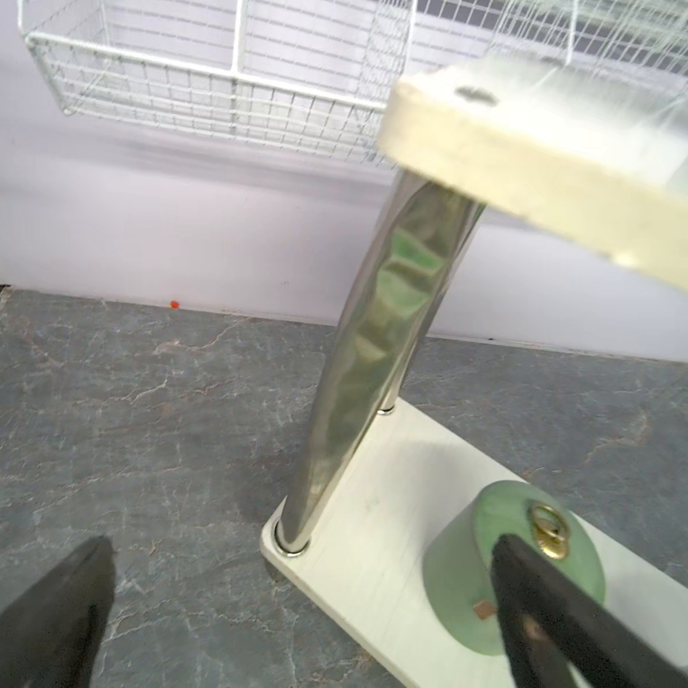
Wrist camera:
Quick one: fingertip distance to the olive green canister at [472, 572], in centimeters? Tell me briefly.
Roughly 19.6 centimeters.
